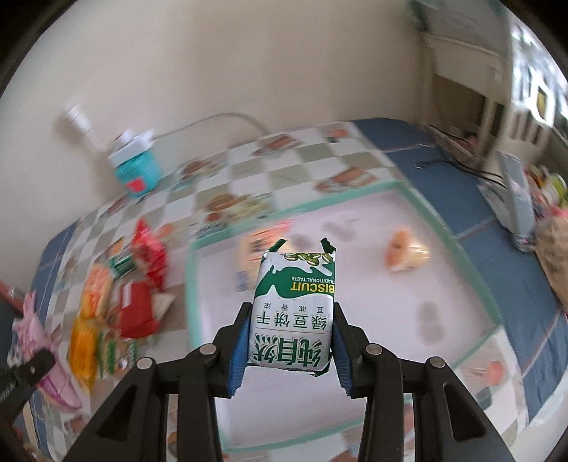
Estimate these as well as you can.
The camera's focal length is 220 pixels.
The distance from the camera to the spot at x=236, y=250 is 26.8 cm.
The distance from the camera to the spot at x=462, y=168 is 31.7 cm.
The distance from the camera to the spot at x=107, y=204 is 43.3 cm.
The distance from the camera to the spot at x=185, y=300 is 24.0 cm.
The distance from the camera to the spot at x=472, y=270 is 17.7 cm.
The distance from the camera to the spot at x=368, y=95 is 41.8 cm.
